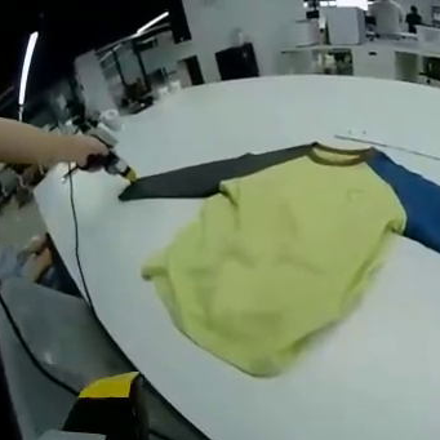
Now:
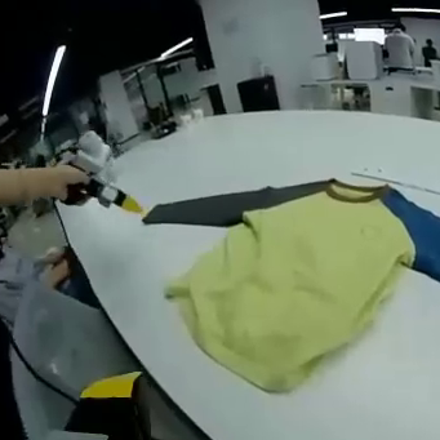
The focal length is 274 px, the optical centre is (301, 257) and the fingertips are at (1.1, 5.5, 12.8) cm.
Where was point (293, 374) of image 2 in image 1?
[280, 355]
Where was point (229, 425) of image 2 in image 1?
[214, 412]
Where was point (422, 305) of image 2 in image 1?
[415, 275]
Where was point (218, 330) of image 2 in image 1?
[198, 310]
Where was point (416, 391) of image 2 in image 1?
[411, 370]
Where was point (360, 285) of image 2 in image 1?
[348, 256]
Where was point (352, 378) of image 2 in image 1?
[343, 357]
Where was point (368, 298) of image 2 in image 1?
[357, 270]
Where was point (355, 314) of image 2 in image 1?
[344, 287]
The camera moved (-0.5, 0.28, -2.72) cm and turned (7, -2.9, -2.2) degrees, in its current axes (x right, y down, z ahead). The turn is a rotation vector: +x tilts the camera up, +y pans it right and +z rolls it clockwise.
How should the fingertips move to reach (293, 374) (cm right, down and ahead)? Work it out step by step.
In image 1: (280, 355)
Lens distortion: too large to triangulate
Estimated depth: about 28.1 cm
Right of the camera: about -0.9 cm
Down from the camera: about 12.8 cm
Offset = (right, down, depth) - fingertips = (-0.9, 12.8, 28.1) - (1.1, 5.5, 12.8) = (-2.0, 7.3, 15.3) cm
Would closing now pinch that exact spot? no
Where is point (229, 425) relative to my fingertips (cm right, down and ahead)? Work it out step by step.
In image 1: (214, 412)
Lens distortion: too large to triangulate
Estimated depth: about 24.5 cm
Right of the camera: about -7.7 cm
Down from the camera: about 17.8 cm
Offset = (right, down, depth) - fingertips = (-7.7, 17.8, 24.5) - (1.1, 5.5, 12.8) = (-8.8, 12.3, 11.7) cm
Would closing now pinch that exact spot? no
